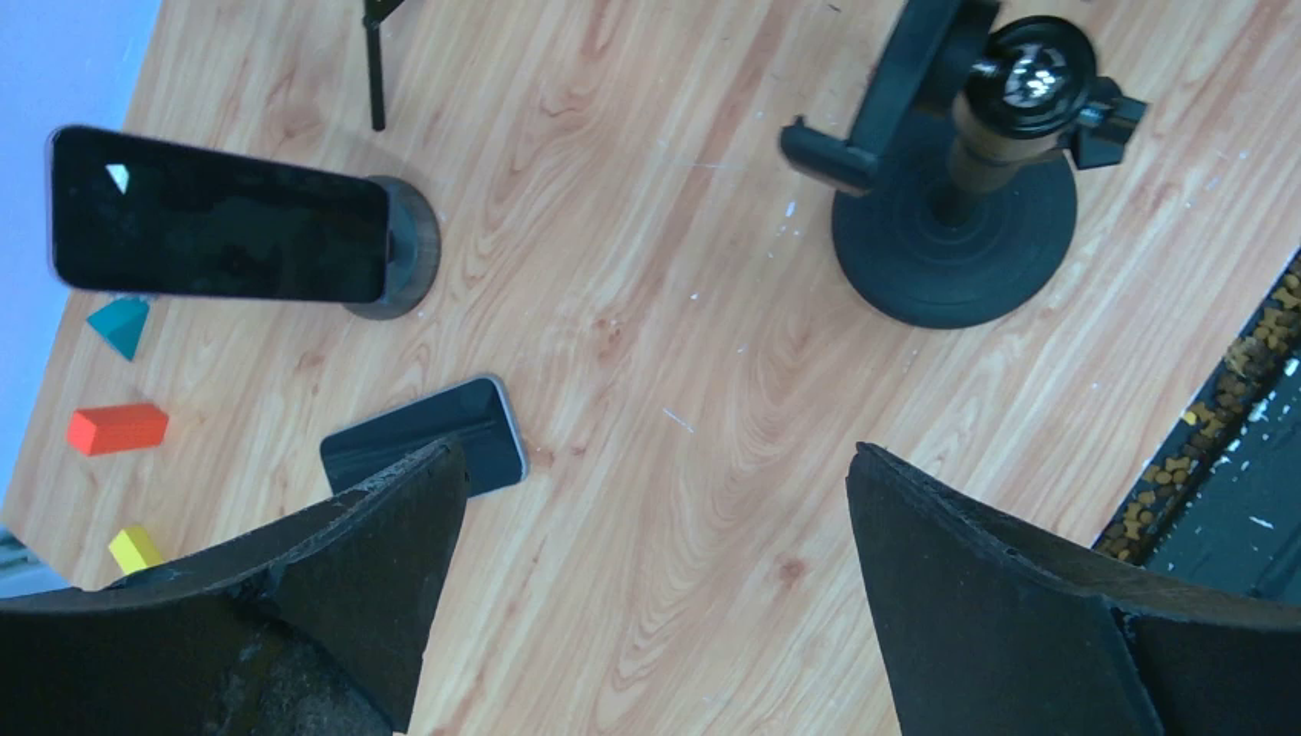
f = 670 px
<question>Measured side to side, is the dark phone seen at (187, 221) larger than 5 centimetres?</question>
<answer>Yes</answer>
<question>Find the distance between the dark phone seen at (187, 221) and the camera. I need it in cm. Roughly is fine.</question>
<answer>Approximately 31 centimetres.</answer>
